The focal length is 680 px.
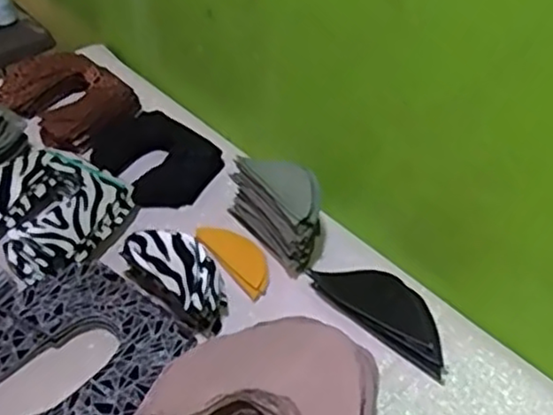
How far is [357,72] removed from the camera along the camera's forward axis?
0.681 metres

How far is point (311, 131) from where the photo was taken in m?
0.765

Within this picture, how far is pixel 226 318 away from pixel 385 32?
326mm

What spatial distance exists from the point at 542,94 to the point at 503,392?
0.289m

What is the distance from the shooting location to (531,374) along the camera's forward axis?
0.667 meters

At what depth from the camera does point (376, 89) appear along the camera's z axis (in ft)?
2.196

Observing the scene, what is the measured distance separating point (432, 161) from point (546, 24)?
18.1cm

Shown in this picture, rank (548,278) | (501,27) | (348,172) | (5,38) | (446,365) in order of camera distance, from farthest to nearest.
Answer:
(5,38)
(348,172)
(446,365)
(548,278)
(501,27)

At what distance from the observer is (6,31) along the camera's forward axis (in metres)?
1.084

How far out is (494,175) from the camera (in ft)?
1.967

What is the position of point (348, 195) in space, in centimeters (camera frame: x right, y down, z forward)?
(8.0, -1.3, 76.1)

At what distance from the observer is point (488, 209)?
61.7cm

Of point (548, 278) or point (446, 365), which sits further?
point (446, 365)

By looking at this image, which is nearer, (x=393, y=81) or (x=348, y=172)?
(x=393, y=81)

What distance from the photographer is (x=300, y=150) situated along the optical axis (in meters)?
0.784

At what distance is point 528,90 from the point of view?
21.27 inches

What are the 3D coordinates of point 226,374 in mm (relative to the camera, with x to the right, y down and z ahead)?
(-44, 148, 610)

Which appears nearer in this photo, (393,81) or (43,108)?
(393,81)

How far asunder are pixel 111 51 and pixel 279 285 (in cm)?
52.9

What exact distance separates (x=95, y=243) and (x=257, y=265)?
17.6 centimetres

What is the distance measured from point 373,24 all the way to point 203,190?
0.308 meters

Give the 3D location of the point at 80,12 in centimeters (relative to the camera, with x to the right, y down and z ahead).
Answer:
(-30.8, -30.5, 106.6)

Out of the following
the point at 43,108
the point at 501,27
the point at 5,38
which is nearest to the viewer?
the point at 501,27
